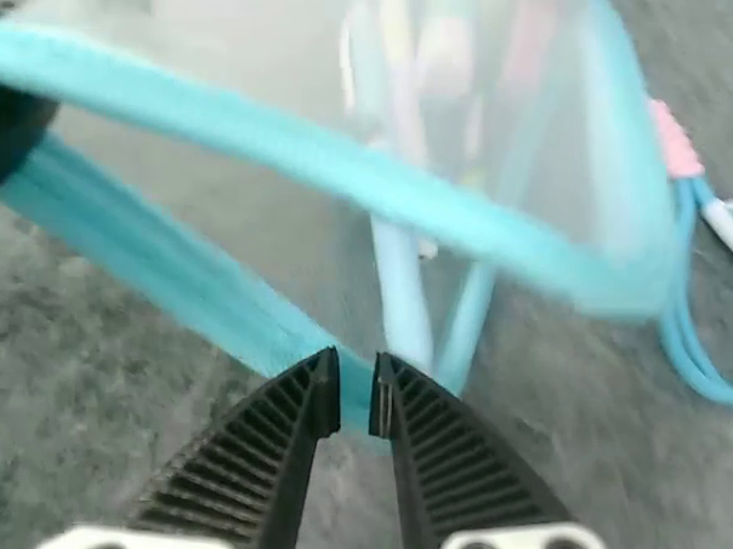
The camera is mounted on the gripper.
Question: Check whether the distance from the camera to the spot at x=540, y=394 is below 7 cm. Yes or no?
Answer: no

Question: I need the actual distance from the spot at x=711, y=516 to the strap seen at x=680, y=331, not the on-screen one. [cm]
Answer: 6.0

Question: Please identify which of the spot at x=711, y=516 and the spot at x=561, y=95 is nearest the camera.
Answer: spot at x=711, y=516

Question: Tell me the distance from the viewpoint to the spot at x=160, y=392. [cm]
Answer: 16.7

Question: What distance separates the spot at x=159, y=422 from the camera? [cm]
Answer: 16.4

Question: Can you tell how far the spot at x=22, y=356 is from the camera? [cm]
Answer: 16.6

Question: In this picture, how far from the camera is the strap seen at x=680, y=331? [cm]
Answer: 18.7

